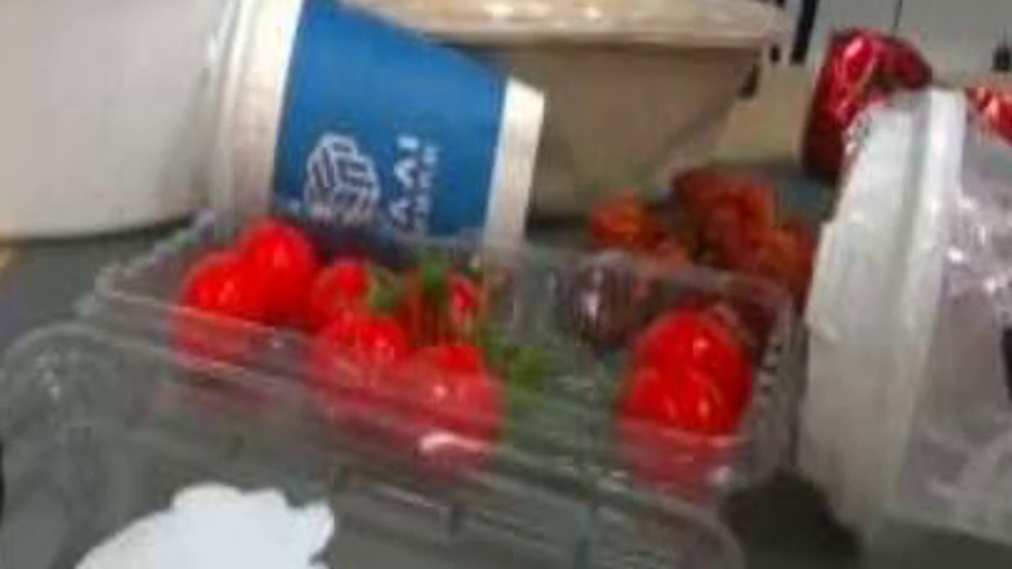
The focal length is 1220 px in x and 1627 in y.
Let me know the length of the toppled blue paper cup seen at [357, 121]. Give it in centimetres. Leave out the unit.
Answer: 11.7
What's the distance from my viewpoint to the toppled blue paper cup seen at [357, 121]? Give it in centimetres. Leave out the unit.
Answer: 43.5
